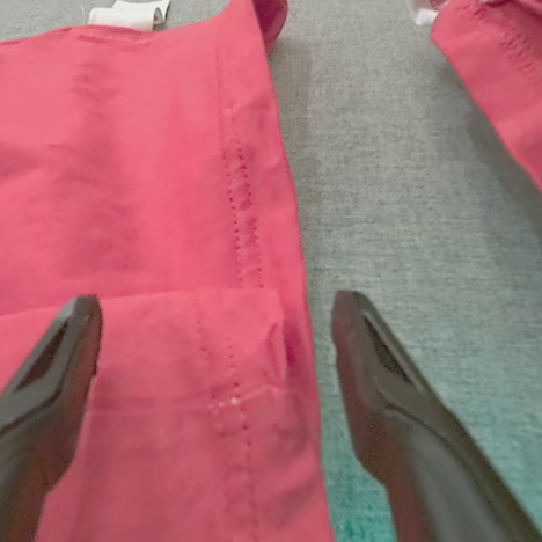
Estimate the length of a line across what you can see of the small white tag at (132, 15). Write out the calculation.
True span ≈ 3.3 cm
Edges: (87, 17), (166, 14)
Apparent span = √((166 − 87)² + (17 − 14)²) = 79 px
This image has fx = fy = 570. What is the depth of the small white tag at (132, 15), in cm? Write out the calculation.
Depth = focal length × true span / apparent span = 570 × 3.3 / 79 = 23.8 cm
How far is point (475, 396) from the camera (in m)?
0.112
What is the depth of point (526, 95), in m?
0.128
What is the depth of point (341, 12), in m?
0.230
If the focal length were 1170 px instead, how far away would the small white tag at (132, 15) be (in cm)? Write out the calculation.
Depth = focal length × true span / apparent span = 1170 × 3.3 / 79 = 48.9 cm
